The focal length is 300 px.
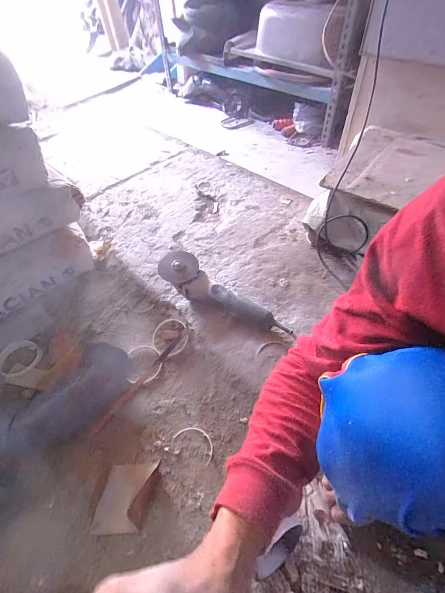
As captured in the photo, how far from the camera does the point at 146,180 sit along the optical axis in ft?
3.864

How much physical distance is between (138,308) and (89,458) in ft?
1.200

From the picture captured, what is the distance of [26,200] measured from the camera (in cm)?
64.2

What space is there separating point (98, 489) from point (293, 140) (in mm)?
1405

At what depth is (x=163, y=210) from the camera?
105.1cm

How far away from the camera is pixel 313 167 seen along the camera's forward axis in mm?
1189

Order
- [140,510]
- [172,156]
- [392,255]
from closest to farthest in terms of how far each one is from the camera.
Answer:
[392,255], [140,510], [172,156]

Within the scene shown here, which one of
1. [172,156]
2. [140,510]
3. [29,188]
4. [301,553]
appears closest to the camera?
[301,553]

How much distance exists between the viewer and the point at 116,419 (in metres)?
0.616

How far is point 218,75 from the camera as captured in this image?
155.3cm

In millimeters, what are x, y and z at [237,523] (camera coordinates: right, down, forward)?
(11, 173, 232)

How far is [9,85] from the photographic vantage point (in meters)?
0.541

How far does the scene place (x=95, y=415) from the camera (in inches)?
24.16

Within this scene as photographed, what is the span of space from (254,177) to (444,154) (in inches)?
23.28

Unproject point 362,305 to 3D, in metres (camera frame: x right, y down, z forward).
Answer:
(0.118, 0.008, 0.256)

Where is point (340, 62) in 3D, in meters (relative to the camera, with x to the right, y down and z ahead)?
(0.391, -0.780, 1.014)

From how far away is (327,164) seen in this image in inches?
47.68

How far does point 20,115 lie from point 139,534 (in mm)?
785

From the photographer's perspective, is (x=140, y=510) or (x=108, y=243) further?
(x=108, y=243)

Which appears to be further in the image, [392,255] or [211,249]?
[211,249]

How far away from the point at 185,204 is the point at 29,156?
0.527m

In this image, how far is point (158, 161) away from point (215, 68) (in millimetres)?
649

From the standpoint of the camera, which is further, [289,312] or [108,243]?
[108,243]
